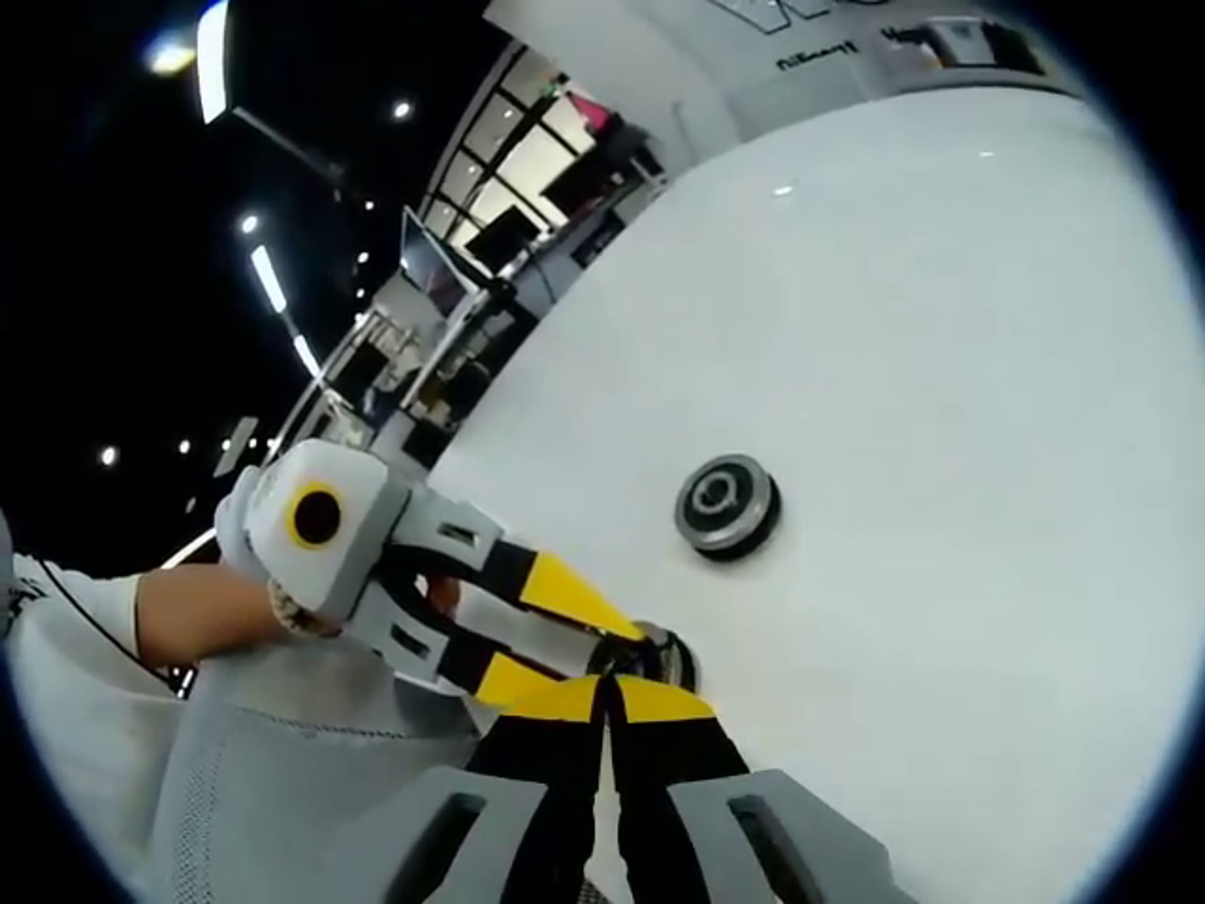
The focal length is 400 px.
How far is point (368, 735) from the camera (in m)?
0.241
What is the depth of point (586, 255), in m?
1.879
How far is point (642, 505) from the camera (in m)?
0.211
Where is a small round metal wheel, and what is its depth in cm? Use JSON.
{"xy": [729, 503], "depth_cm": 14.5}
